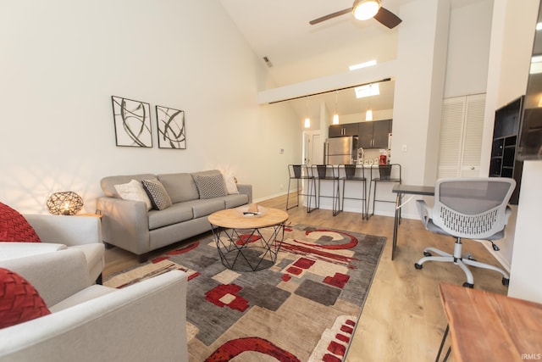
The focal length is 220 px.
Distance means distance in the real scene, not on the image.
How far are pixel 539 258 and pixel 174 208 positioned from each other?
301cm

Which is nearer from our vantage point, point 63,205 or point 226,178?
point 63,205

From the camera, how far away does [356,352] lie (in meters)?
1.17

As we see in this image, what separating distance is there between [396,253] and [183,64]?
4055 mm

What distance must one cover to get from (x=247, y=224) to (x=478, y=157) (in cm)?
421

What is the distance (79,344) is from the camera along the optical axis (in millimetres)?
519

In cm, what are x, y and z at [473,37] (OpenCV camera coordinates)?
(328, -231, 350)

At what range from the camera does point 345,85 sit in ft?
13.0

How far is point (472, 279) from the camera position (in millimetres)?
1760

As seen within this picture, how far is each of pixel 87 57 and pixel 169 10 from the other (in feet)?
4.91

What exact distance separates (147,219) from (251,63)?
4.15 meters

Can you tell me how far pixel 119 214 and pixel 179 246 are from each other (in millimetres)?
742

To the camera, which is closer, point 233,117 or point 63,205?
point 63,205

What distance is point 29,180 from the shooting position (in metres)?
2.16

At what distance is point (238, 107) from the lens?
4.61 metres

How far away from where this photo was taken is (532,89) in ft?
3.19

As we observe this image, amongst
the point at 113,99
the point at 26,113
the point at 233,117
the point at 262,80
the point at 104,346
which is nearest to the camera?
the point at 104,346

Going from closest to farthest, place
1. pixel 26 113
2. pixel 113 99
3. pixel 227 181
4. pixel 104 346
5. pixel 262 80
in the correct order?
pixel 104 346, pixel 26 113, pixel 113 99, pixel 227 181, pixel 262 80

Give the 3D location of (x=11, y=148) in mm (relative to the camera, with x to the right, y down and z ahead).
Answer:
(-2463, -305, 2055)

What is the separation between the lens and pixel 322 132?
668 cm

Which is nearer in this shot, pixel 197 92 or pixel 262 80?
pixel 197 92

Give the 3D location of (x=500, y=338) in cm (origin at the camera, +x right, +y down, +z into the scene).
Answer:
(72, 49, 68)

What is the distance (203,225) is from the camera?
279 cm
